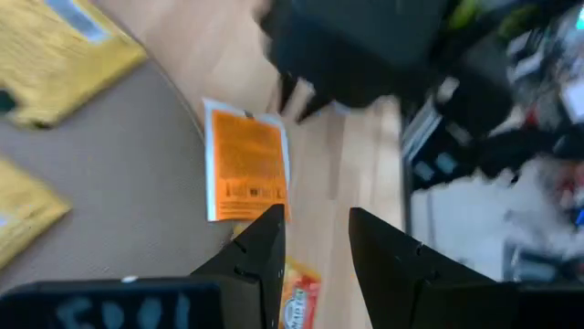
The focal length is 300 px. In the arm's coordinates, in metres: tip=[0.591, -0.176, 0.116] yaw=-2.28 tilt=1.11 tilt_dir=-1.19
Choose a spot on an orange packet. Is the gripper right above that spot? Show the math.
Orange packet: at (246, 164)
Where the gripper would land: (210, 262)
Offset right in the picture ≈ 0.009 m
Offset up in the picture ≈ 0.063 m
Picture right, in the arm's axes = (cos(yaw), sin(yaw)) = (cos(-2.28), sin(-2.28)) = (-0.651, -0.759)
Picture up, in the arm's axes = (-sin(yaw), cos(yaw)) = (0.759, -0.651)
Move = offset right · picture right + offset up · picture up = 0.009 · (-0.651, -0.759) + 0.063 · (0.759, -0.651) = (0.042, -0.048) m
Goal = tip + move = (0.591, -0.176) + (0.042, -0.048) = (0.633, -0.224) m
Length of the move = √(0.042² + (-0.048)²) = 0.064 m
Lined up (within 0.02 m)? 0.064 ≥ 0.02, so no
